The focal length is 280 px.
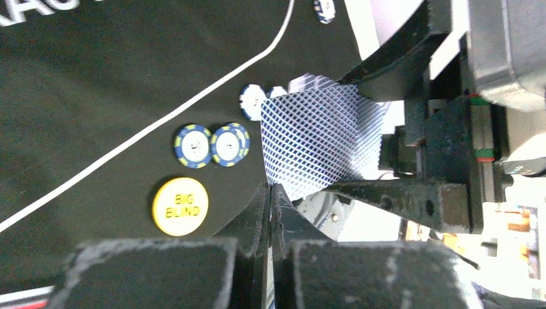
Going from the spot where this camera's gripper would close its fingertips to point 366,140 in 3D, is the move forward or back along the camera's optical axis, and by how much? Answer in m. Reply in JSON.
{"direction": "forward", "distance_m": 0.055}

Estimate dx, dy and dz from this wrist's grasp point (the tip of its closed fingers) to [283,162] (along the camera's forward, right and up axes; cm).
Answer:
(0.2, 0.7, 1.4)

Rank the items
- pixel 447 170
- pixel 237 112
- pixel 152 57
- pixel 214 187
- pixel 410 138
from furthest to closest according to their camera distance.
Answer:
pixel 237 112 → pixel 214 187 → pixel 152 57 → pixel 410 138 → pixel 447 170

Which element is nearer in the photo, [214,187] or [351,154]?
[351,154]

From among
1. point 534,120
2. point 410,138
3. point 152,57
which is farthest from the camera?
point 152,57

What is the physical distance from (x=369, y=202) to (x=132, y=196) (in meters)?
0.175

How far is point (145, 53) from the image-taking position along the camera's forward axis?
0.221 meters

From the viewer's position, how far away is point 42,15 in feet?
0.567

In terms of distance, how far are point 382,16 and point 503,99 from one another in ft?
2.069

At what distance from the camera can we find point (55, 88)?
177mm

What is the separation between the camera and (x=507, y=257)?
3017 mm

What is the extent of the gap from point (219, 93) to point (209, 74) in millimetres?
20

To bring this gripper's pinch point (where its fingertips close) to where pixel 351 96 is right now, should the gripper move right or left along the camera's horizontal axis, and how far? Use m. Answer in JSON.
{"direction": "right", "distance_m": 0.054}

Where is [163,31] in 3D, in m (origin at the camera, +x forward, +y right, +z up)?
(0.232, -0.094, 0.104)

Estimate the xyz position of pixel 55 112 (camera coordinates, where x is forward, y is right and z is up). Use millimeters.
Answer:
(178, -142, 27)

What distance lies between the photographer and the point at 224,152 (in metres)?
0.274

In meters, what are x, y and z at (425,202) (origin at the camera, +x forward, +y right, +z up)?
(0.128, 0.070, -0.022)

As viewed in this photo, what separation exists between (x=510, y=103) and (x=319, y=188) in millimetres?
109

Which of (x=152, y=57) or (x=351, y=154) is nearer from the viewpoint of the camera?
(x=351, y=154)

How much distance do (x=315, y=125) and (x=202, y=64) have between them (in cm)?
15.0

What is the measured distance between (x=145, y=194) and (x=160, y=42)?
0.127m

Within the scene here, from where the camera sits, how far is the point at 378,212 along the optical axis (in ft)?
1.903

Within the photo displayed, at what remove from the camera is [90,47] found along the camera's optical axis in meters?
0.192

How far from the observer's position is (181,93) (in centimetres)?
24.5

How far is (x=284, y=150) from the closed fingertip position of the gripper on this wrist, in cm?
2.2

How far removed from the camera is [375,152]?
0.704ft

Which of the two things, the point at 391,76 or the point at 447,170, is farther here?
the point at 391,76
